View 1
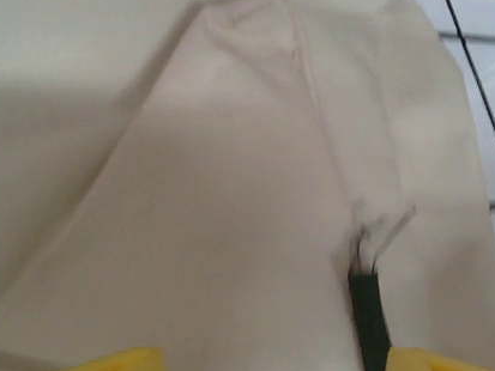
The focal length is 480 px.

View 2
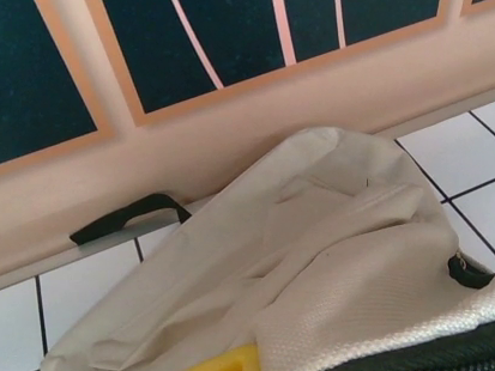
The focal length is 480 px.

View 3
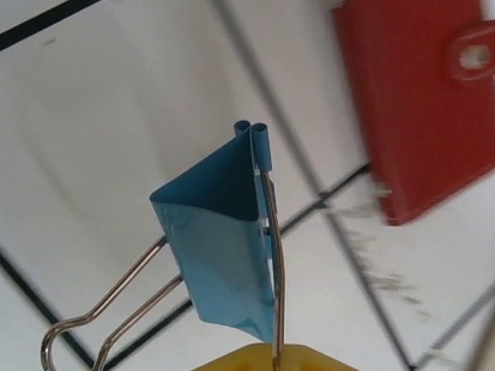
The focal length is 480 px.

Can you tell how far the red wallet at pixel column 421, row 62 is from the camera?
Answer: 175 mm.
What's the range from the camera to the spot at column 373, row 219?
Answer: 195 mm.
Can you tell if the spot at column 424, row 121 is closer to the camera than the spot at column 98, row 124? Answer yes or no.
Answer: No.
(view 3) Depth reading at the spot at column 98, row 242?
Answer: 152 mm.
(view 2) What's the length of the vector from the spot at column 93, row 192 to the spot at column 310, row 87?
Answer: 237 mm.
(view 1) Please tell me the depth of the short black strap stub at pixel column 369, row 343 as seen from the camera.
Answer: 154 mm.
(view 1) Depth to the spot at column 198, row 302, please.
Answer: 138 mm.
